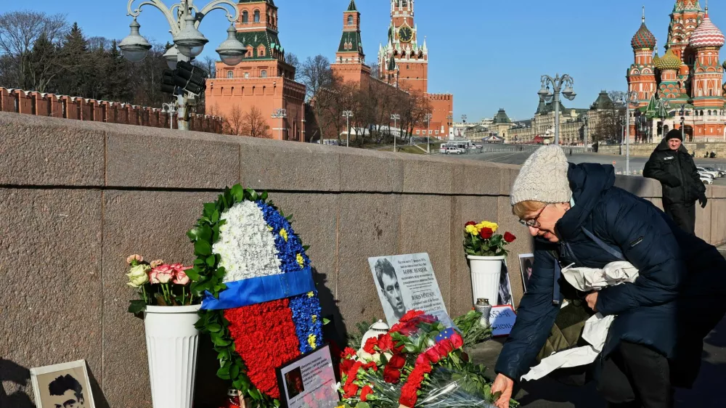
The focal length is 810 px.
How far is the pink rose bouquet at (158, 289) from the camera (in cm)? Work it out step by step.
Opposite edges: (129, 300), (199, 300)
Actual size ~ 34.7 cm
Size in pixels = 199 - 129 = 70 px
Distance = focal length * actual size / size in pixels = 810 * 34.7 / 70 = 401.5 cm
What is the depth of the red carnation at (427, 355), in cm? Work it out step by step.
Opposite edges: (417, 357), (441, 357)
Actual size ~ 12.2 cm
Size in pixels = 441 - 417 = 24 px
Distance = focal length * actual size / size in pixels = 810 * 12.2 / 24 = 411.8 cm
